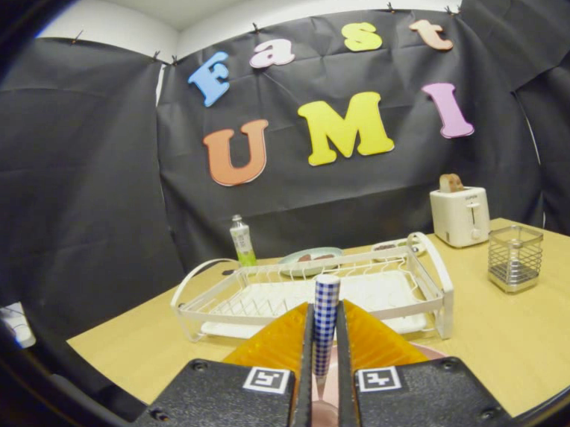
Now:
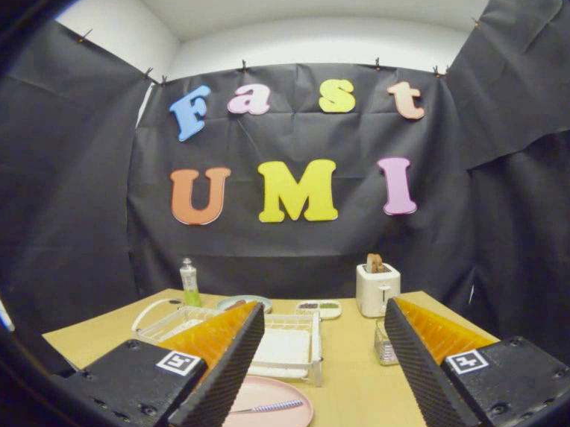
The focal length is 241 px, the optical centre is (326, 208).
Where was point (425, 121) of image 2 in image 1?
[456, 51]
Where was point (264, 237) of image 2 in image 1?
[318, 182]
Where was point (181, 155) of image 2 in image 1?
[211, 119]
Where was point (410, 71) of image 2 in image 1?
[425, 12]
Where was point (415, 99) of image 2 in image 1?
[439, 33]
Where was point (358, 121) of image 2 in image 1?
[390, 56]
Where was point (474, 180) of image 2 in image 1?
[520, 102]
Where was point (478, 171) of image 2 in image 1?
[522, 92]
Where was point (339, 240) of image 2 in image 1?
[402, 171]
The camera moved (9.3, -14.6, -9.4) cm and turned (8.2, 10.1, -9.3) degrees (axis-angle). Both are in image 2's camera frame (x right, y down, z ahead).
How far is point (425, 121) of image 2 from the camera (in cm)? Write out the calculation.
In image 1: (456, 51)
Lens distortion: too large to triangulate
Depth by eye ≈ 113.4 cm
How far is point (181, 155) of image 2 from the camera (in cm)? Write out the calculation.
In image 1: (211, 119)
Lens distortion: too large to triangulate
Depth by eye ≈ 103.9 cm
